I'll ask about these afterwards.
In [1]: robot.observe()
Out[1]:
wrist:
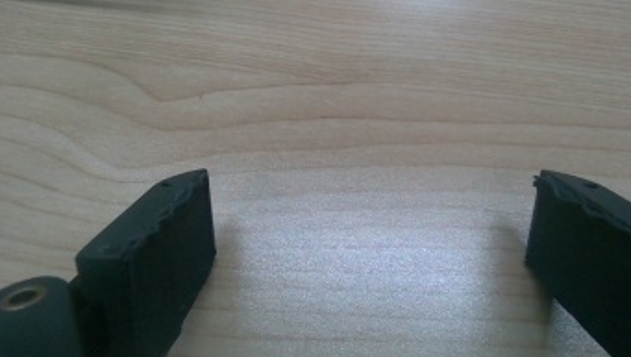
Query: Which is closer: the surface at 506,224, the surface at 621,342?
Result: surface at 621,342
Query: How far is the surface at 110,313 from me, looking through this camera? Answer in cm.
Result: 6.4
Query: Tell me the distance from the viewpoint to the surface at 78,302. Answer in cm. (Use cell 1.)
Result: 6.4
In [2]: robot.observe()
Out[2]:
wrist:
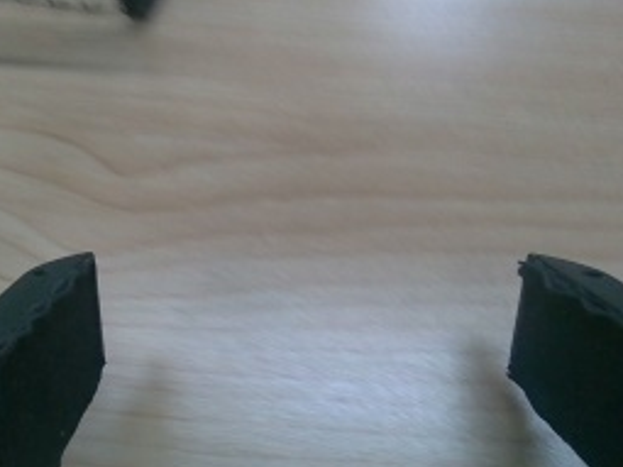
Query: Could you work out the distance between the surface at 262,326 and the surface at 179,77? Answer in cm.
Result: 8.4
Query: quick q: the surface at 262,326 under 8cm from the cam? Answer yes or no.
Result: No
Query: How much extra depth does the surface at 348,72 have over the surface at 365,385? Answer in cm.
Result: 4.8
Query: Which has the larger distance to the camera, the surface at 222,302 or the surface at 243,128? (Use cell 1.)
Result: surface at 243,128
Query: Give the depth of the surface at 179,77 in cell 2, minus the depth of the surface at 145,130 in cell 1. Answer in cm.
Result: 3.4
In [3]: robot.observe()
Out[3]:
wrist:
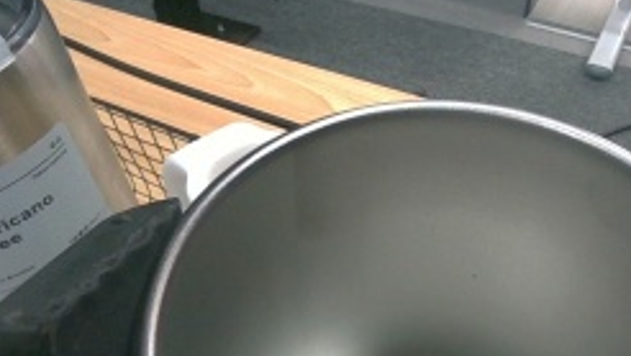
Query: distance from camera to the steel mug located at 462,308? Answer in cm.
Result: 10.8
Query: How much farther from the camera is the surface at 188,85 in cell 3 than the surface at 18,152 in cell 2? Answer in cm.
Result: 28.9
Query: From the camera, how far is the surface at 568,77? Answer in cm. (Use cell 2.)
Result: 15.6
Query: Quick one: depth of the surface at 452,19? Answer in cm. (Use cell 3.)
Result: 169.8
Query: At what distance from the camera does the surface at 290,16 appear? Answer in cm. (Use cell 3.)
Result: 176.5
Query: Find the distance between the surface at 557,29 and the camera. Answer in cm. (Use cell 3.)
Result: 162.2
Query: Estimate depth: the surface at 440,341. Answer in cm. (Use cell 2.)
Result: 11.5
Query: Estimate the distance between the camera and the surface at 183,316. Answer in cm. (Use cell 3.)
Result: 8.0
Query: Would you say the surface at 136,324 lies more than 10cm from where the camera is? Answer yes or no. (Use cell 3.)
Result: No
